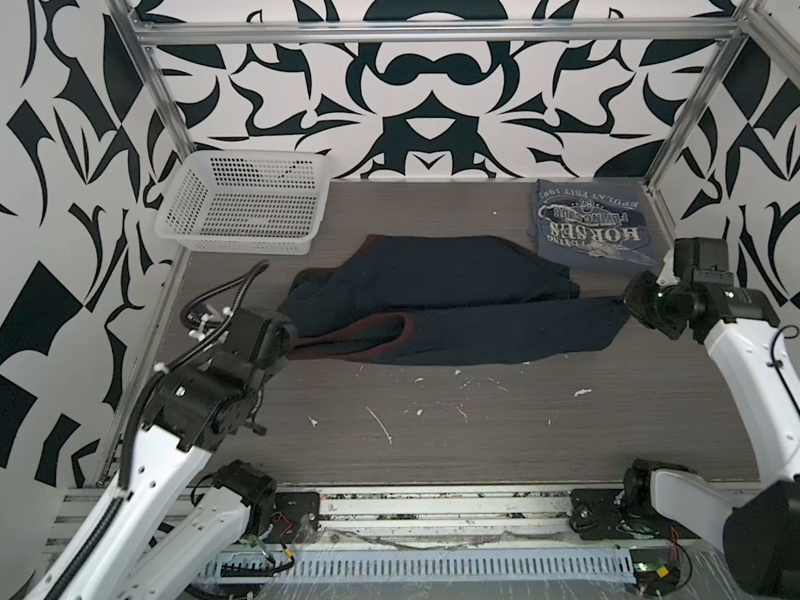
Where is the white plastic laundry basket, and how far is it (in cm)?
(231, 200), 118.8 cm
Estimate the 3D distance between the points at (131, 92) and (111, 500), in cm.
85.4
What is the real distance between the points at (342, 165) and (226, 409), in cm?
85.3
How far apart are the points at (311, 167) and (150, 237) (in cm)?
38.2
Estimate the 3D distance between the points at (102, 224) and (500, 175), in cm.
91.4
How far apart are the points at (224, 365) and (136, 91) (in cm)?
74.8
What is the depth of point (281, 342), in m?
0.567
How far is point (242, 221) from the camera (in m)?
1.145
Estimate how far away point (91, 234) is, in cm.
85.2
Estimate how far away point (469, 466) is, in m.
0.816
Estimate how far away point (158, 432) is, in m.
0.461
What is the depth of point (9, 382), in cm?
67.0
